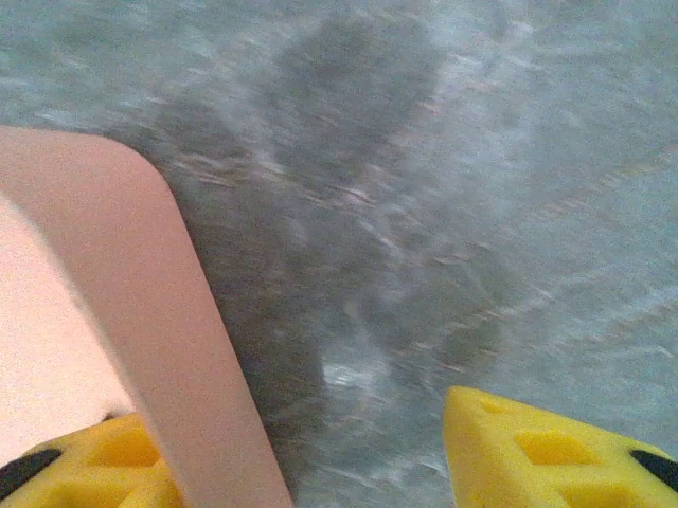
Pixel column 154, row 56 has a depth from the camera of 7 centimeters.
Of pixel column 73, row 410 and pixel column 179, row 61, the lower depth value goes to pixel column 179, row 61.
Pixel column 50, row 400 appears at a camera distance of 10 centimeters.
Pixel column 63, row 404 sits 10 centimeters from the camera.
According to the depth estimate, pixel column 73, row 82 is 8 centimeters from the camera.
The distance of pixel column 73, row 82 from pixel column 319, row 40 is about 5 centimeters.
